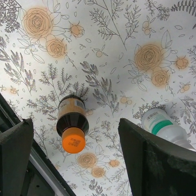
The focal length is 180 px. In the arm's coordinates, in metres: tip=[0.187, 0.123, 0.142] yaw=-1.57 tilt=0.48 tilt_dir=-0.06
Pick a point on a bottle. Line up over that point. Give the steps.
Bottle: pixel (72, 116)
Where the gripper would land: (73, 76)
Error right in the picture: about -0.003 m
Error up in the picture: about -0.035 m
Picture right, in the arm's axes = (cos(yaw), sin(yaw)) = (cos(-1.57), sin(-1.57)) = (0.001, -1.000)
Picture up, in the arm's axes = (-sin(yaw), cos(yaw)) = (1.000, 0.001)
Move = error right * picture right + error up * picture up = -0.003 * (0.001, -1.000) + (-0.035) * (1.000, 0.001) = (-0.035, 0.003) m
Target = tip + move = (0.187, 0.123) + (-0.035, 0.003) = (0.152, 0.126) m
Distance to move = sqrt((-0.035)^2 + 0.003^2) = 0.035 m
Lined up before the move (within 0.02 m)? 0.035 >= 0.02, so no
